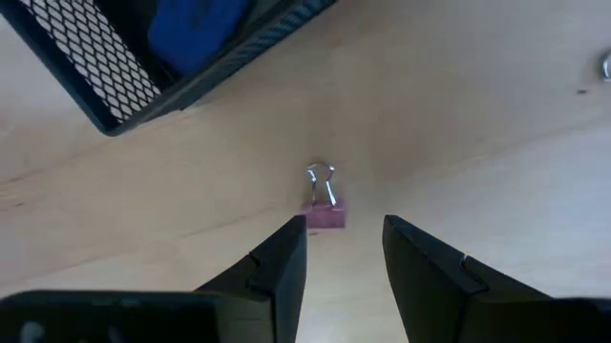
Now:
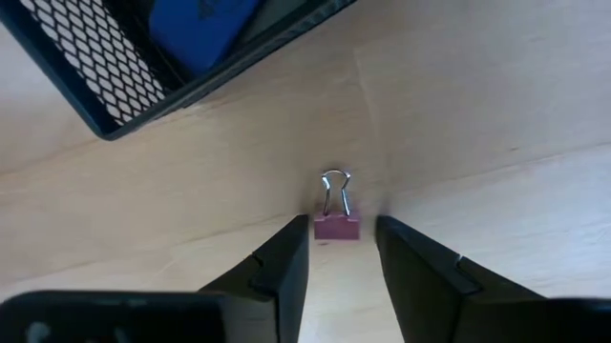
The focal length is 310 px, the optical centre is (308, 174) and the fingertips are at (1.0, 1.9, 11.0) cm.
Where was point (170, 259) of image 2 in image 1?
[175, 252]
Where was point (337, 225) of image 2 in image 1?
[324, 215]
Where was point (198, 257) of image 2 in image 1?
[200, 250]
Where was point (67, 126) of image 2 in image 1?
[80, 131]
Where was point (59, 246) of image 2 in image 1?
[74, 241]
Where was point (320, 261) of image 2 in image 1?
[311, 251]
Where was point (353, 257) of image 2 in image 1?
[342, 245]
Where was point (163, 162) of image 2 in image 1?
[165, 159]
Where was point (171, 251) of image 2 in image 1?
[175, 244]
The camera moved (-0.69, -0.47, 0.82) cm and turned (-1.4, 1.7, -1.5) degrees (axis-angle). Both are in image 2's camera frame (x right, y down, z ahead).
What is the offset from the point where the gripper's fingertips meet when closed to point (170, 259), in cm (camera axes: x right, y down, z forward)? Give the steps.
In image 1: (175, 252)
Lens distortion: small
Corrected for the turn = (175, 252) rotated by (1.4, -1.7, 1.5) degrees = (163, 241)
Shift in y = 241 - 259 = -18 px
Pixels from centre = 241 - 174 = 67 px
Depth = (focal length · move down - pixels from centre · move ahead) / shift = (310 · (-0.47) - 67 · 0.82) / (-18) = (-145.7 - 54.94) / (-18) = -200.64 / (-18) = 11.1 cm
Right of the camera = (x - centre x) · depth / focal length = (170 - 308) · 11.1 / 310 = -4.9 cm
Down from the camera = (y - centre y) · depth / focal length = (259 - 174) · 11.1 / 310 = 3.0 cm
From the fingertips = (right, down, depth) - fingertips = (-4.9, 3.0, 11.1) - (1.0, 1.9, 11.0) = (-5.9, 1.1, 0.1) cm
Is that point where the fingertips would close? no
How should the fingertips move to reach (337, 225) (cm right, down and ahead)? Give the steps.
In image 1: (324, 215)
Lens distortion: small
Corrected for the turn = (324, 215) rotated by (1.4, -1.7, 1.5) degrees = (314, 208)
Shift in x = 314 - 337 = -23 px
Pixels from centre = 314 - 308 = 6 px
Depth = (focal length · move right - pixels from centre · move ahead) / shift = (310 · (-0.69) - 6 · 0.82) / (-23) = (-213.9 - 4.92) / (-23) = -218.82 / (-23) = 9.5 cm
Right of the camera = (x - centre x) · depth / focal length = (337 - 308) · 9.5 / 310 = 0.9 cm
Down from the camera = (y - centre y) · depth / focal length = (225 - 174) · 9.5 / 310 = 1.6 cm
From the fingertips = (right, down, depth) - fingertips = (0.9, 1.6, 9.5) - (1.0, 1.9, 11.0) = (-0.1, -0.3, -1.5) cm
Is that point where the fingertips would close? yes
